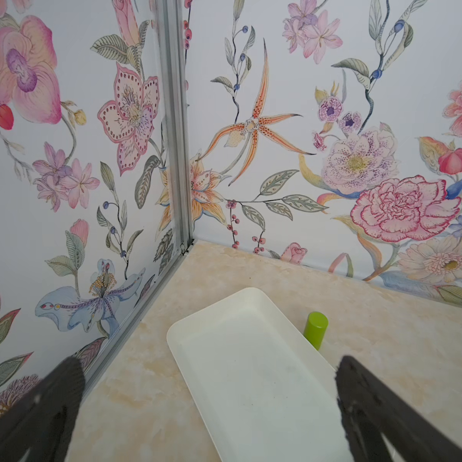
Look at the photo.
Operator question: how far should I jog the arm left/right and up/down to center on the white tray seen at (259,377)?
Answer:
7.3 centimetres to the right, 28.0 centimetres down
left or right of the gripper, the small green cylinder?
Answer:
Right
Tell me whether the jaws would still fall short of the small green cylinder once pushed 10 centimetres along their axis.
Answer:
Yes
how far forward along the gripper's pointing direction is the white tray relative to the finger tips
Answer:
18.8 centimetres
